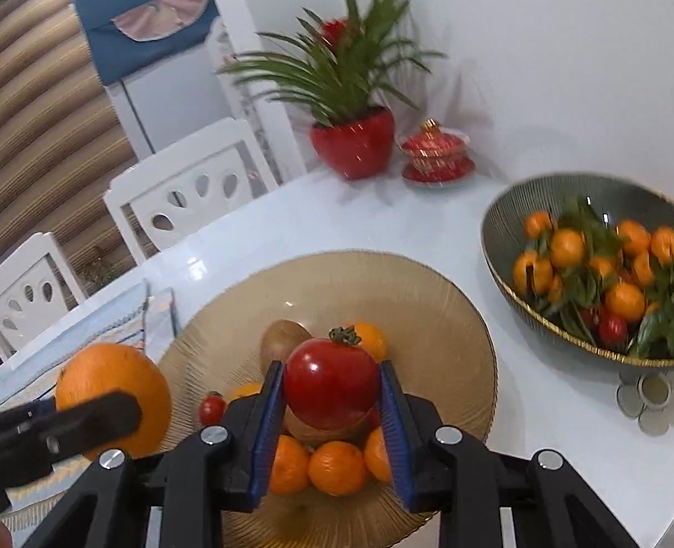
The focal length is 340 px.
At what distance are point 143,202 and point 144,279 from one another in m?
0.222

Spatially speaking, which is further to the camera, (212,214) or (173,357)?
(212,214)

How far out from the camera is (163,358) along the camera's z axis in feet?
0.912

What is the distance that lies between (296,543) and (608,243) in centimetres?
35.8

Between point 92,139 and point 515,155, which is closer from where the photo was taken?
point 515,155

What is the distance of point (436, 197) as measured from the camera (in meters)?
0.509

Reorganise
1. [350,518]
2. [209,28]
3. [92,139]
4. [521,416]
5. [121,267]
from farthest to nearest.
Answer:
[121,267], [92,139], [209,28], [521,416], [350,518]

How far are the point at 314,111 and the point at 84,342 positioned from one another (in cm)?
56.5

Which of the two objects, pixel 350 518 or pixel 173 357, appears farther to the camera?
pixel 173 357

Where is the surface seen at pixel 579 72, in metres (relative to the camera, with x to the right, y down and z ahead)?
(0.286, -0.240, 0.276)

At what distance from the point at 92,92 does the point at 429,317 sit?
6.331 feet

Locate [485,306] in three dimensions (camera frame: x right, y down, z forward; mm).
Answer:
(151, 32, 326)

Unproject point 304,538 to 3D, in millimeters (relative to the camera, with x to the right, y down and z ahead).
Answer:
(-21, 180, 183)

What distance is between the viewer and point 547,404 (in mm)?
226

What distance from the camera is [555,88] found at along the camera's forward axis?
12.72 inches

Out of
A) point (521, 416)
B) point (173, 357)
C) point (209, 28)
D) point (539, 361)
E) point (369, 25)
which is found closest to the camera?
point (521, 416)

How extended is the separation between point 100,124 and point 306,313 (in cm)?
178.4

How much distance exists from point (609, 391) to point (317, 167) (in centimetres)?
67.8

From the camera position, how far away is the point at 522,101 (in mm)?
382

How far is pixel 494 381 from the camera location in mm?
184

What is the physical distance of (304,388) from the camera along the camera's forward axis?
104mm

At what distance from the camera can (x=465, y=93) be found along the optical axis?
0.465 m

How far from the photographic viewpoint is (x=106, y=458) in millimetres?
61
